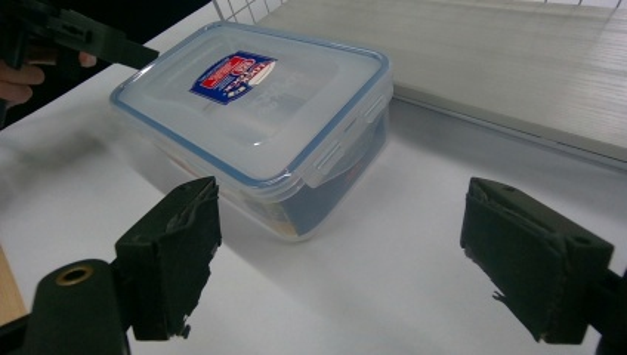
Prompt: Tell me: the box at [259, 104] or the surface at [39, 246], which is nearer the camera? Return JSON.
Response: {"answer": "box at [259, 104]"}

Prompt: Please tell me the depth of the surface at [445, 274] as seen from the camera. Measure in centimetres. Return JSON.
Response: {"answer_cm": 18}

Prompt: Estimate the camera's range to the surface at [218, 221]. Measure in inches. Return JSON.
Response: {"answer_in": 4}

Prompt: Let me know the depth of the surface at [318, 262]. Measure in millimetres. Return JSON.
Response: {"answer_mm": 199}

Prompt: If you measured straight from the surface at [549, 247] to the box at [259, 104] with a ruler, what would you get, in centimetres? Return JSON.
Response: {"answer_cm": 16}

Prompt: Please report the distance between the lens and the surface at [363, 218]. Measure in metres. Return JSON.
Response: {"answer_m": 0.21}

